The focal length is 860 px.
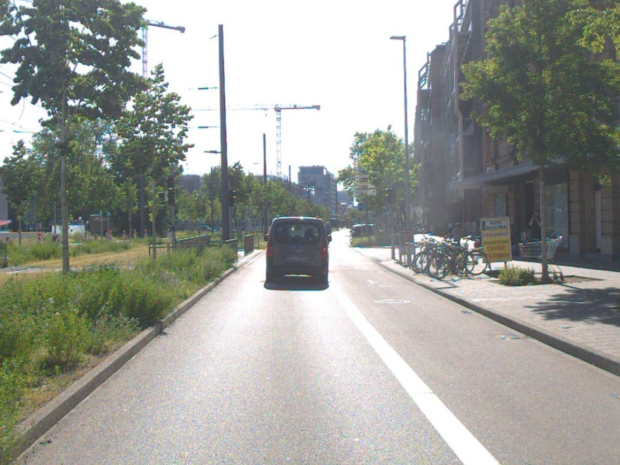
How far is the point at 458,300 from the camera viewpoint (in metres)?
18.5

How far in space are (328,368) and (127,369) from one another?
86.6 inches

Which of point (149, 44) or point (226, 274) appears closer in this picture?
point (149, 44)

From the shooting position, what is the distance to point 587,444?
20.8 ft

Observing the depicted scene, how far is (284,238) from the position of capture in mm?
23759

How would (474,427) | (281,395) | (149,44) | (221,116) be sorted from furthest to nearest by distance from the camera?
(221,116) → (149,44) → (281,395) → (474,427)

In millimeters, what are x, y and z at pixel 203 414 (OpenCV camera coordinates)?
(-868, 1414, 7014)

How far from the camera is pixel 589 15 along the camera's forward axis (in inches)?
541

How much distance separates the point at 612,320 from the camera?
1296 cm

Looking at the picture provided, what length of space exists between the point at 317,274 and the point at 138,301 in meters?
11.9

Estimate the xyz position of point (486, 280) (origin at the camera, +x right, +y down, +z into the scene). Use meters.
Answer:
(4.51, 1.18, 22.17)

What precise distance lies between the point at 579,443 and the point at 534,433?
56cm

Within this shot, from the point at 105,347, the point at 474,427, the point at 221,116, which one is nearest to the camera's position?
the point at 474,427

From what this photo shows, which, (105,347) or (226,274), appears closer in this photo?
(105,347)

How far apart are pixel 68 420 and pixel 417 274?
66.5 ft

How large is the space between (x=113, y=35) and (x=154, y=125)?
1059cm

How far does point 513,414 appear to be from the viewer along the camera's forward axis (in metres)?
7.38

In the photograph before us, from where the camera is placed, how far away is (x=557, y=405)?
7810 millimetres

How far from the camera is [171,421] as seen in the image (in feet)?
23.2

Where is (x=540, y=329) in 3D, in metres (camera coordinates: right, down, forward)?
(3.36, 1.35, 12.70)

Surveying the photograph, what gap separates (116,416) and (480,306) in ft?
35.7

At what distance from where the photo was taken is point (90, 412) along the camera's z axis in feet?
23.2

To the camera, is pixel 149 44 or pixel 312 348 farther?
pixel 149 44
